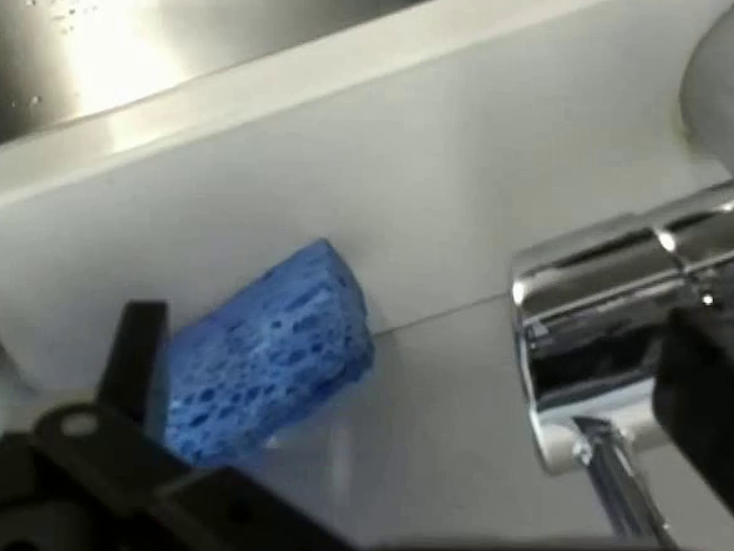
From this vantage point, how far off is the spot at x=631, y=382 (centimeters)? Approx. 19.3 centimeters.
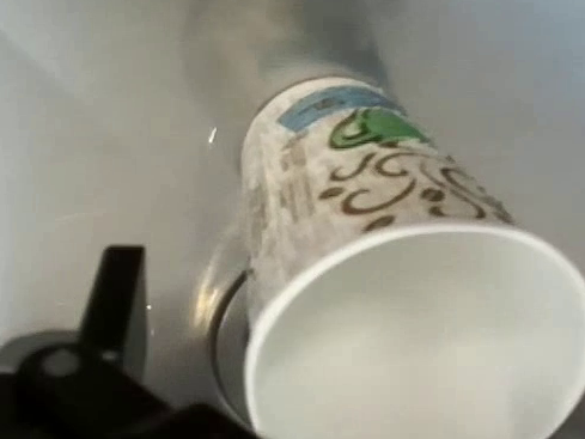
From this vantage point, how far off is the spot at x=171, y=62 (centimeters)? Approx. 28.4 centimeters.
